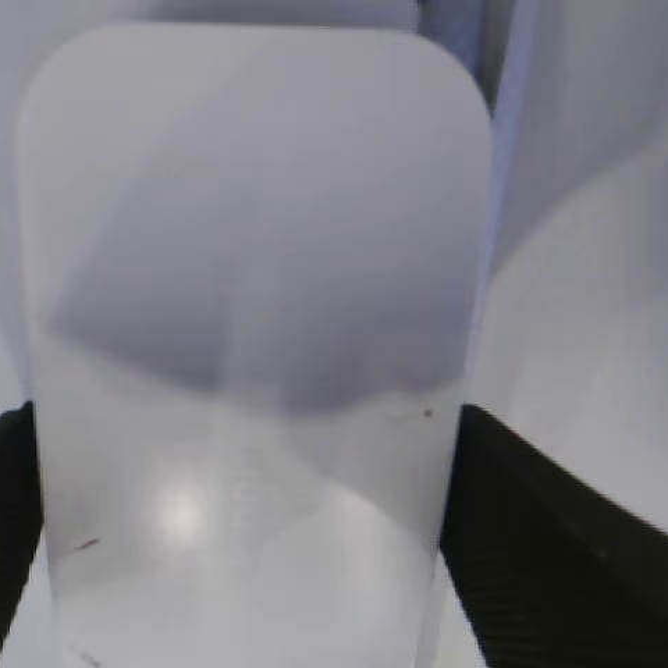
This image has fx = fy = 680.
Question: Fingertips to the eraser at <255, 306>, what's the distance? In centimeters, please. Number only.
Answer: 3.9

